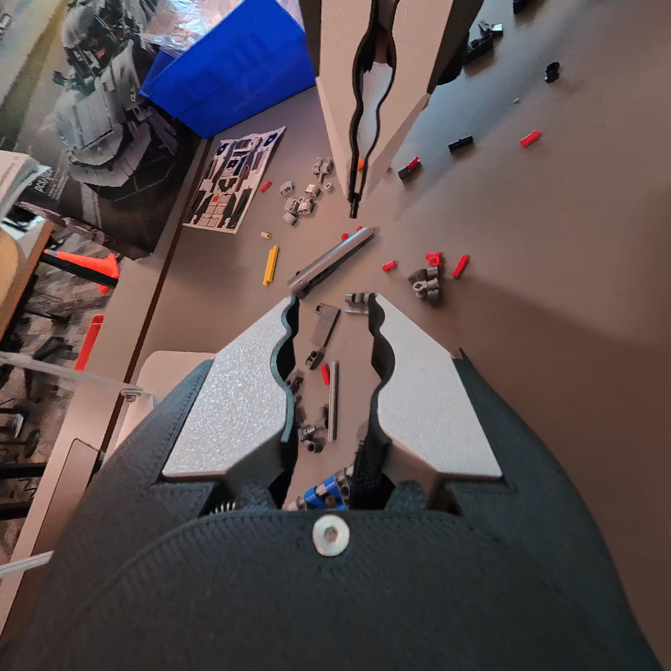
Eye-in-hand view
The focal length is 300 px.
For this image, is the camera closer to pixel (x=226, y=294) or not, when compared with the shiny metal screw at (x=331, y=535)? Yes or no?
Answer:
No
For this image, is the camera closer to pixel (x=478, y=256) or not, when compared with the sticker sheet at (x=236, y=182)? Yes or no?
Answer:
Yes
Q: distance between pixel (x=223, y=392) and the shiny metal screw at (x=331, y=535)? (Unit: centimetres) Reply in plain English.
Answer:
Straight-line distance, pixel (x=223, y=392) to the shiny metal screw at (x=331, y=535): 4.6 centimetres.
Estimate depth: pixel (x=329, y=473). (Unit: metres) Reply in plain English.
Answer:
From the viewpoint of this photo, pixel (x=329, y=473) is 0.202 metres away.
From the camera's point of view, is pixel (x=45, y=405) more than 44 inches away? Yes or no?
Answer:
Yes
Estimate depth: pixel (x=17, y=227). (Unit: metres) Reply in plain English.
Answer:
From the viewpoint of this photo, pixel (x=17, y=227) is 3.820 metres away.
